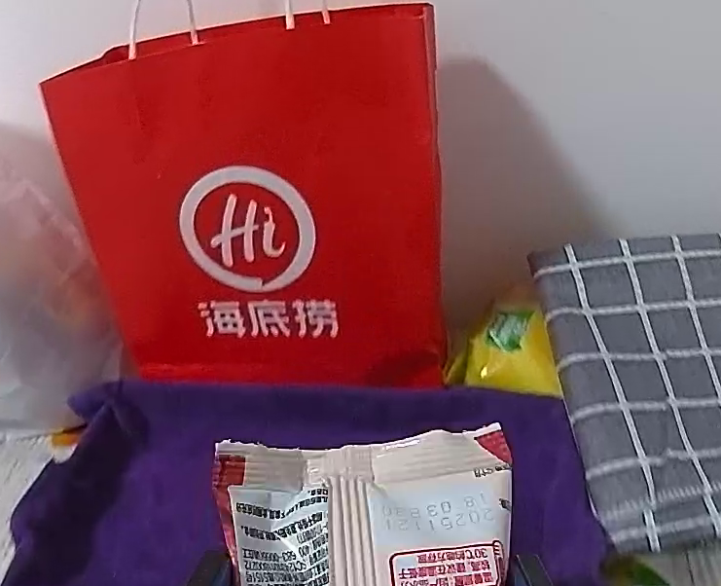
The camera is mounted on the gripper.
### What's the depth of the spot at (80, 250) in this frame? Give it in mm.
Estimated at 436 millimeters.

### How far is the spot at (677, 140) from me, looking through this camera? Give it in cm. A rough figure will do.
Its depth is about 42 centimeters.

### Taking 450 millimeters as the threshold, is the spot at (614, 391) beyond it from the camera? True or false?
false

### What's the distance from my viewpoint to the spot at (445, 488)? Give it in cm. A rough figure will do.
It's about 11 centimeters away.

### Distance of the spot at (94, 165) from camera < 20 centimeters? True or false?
false

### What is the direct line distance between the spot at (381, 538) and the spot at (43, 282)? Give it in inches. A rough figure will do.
roughly 15 inches

